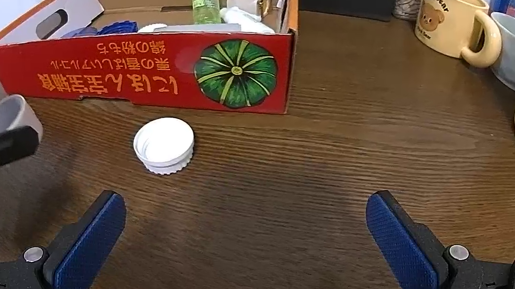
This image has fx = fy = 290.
**Question:** For my lab report, what is the width of the white round lid at (163, 143)?
A: 2.8 cm
B: 4.1 cm
**Answer:** B

**Question:** Where along the depth axis is the box at (241, 73), counting from the camera?
A: 11.7 cm
B: 19.9 cm
C: 33.9 cm
**Answer:** B

**Question:** Let me know the depth of the white round lid at (163, 143).
A: 18.1 cm
B: 145.9 cm
C: 72.7 cm
D: 36.3 cm
**Answer:** A

